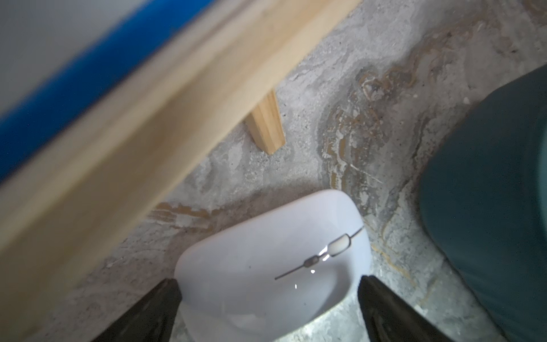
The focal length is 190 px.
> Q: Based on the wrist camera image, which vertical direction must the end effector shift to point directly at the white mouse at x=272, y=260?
Up.
